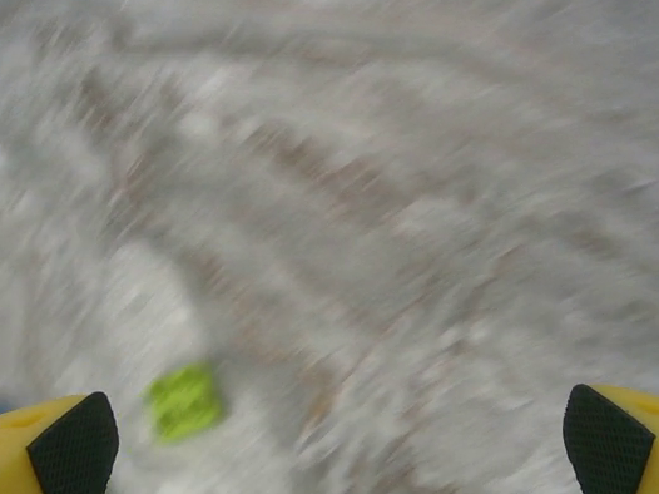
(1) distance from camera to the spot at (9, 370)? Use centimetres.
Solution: 28.8 centimetres
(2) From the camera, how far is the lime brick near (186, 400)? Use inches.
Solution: 9.9 inches
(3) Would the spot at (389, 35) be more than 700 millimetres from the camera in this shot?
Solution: nope
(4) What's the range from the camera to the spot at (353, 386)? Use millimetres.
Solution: 266 millimetres
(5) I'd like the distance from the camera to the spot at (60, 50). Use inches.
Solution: 15.3 inches
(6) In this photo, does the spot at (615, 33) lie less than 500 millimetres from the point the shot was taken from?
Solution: yep
